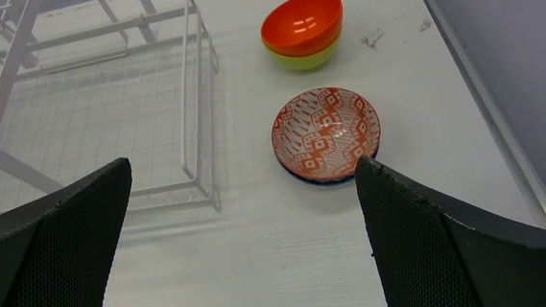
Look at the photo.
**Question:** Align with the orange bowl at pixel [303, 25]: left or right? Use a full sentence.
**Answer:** To center on the orange bowl at pixel [303, 25], the arm must translate right.

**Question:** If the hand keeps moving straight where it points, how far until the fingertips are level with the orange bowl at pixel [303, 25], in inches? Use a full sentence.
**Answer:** The remaining forward travel before the fingers are even with the orange bowl at pixel [303, 25] is 14.1 inches.

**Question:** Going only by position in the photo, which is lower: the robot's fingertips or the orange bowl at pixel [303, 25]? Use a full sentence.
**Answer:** In the photo, the robot's fingertips appear lower than the orange bowl at pixel [303, 25].

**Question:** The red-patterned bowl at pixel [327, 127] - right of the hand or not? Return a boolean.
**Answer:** true

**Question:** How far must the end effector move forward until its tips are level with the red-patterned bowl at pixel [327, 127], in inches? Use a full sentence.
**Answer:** The forward offset of the red-patterned bowl at pixel [327, 127] from the gripper's fingertips along the approach axis is 7.9 inches.

